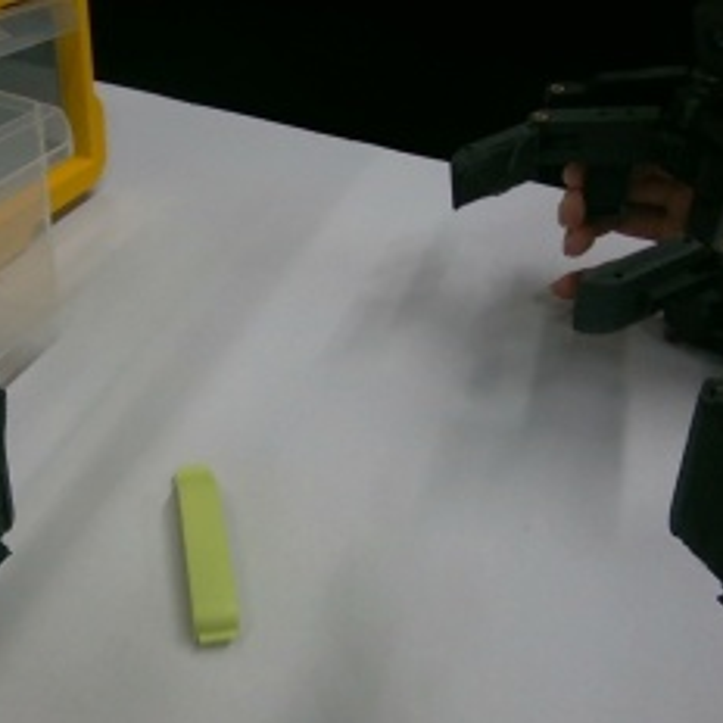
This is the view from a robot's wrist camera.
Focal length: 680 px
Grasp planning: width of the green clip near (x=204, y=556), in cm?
Roughly 1.6 centimeters

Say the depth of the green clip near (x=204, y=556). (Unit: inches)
Roughly 8.0 inches

